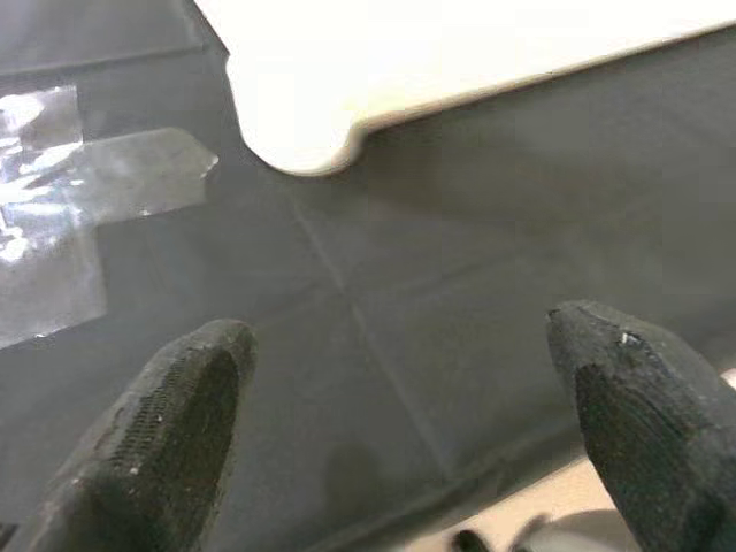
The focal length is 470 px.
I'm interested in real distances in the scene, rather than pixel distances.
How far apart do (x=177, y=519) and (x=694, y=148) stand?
0.349 metres

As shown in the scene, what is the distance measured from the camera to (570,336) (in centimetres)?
8.9

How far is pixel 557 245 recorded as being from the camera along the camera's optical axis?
0.808 ft

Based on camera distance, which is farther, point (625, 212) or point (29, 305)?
point (625, 212)

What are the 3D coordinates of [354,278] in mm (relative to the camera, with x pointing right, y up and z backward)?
(-8, 1, -223)

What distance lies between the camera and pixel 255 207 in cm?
23.4

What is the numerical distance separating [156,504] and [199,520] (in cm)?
1.5

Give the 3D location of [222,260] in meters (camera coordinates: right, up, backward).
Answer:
(-0.069, 0.010, -0.217)

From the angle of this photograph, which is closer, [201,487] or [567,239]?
[201,487]

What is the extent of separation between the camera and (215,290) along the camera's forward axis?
20.9cm

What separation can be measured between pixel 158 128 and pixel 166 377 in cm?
21.8

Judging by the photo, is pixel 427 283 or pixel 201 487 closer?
pixel 201 487

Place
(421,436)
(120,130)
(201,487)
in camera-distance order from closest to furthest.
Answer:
1. (201,487)
2. (421,436)
3. (120,130)

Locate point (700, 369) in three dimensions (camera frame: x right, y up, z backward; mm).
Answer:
(47, -12, -68)

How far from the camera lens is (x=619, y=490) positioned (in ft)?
0.255

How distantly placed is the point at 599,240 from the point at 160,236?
0.728 feet

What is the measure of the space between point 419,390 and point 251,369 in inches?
4.51

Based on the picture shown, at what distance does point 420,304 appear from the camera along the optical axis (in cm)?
22.0

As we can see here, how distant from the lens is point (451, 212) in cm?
24.7

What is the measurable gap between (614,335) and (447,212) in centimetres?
17.6

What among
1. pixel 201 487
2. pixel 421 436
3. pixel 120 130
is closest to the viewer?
pixel 201 487

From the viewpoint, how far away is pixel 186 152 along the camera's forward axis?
245mm

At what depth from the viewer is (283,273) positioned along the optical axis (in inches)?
8.62
